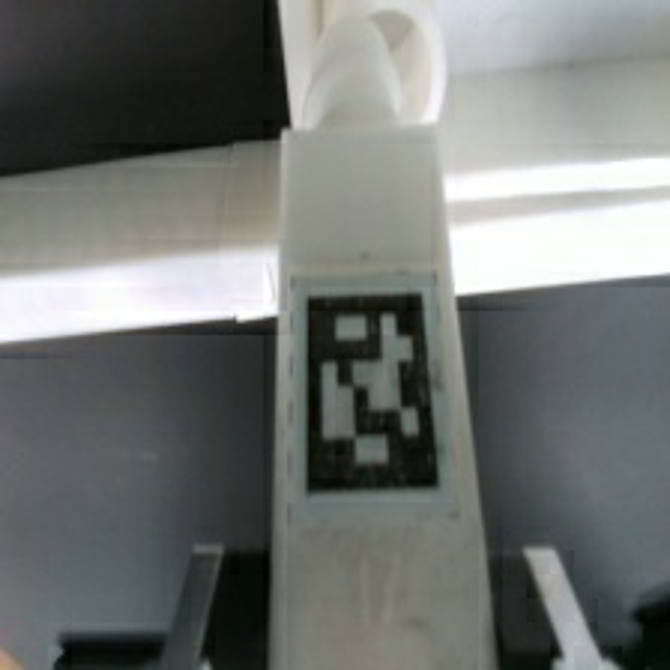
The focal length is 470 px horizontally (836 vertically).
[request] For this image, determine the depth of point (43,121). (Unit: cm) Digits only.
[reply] 16.7
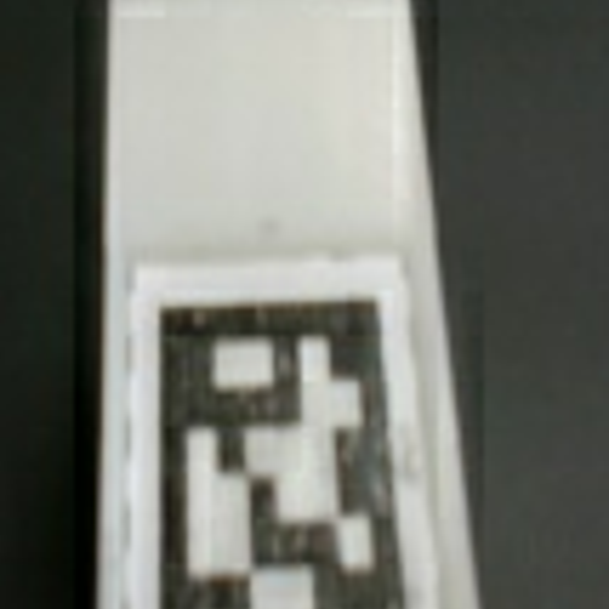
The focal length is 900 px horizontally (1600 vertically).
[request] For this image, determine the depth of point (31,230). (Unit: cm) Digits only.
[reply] 11.5
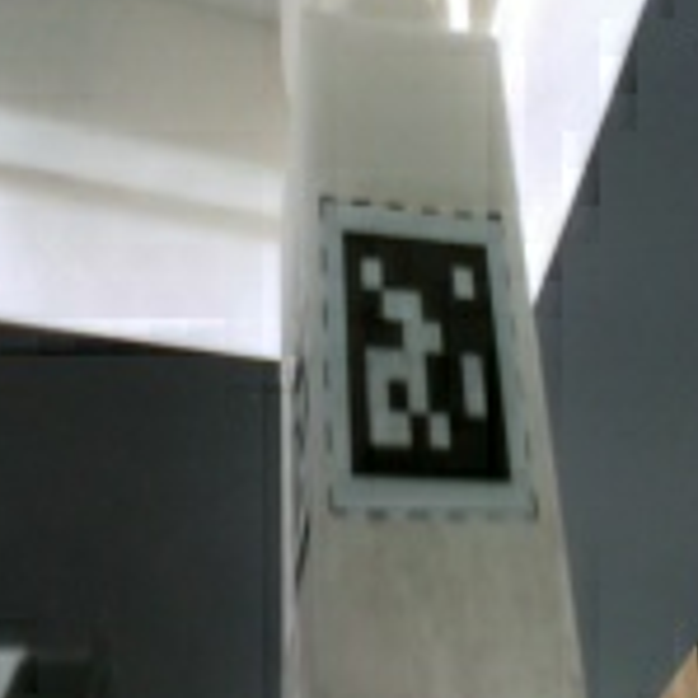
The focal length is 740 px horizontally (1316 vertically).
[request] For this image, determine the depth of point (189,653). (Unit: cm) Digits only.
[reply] 27.2
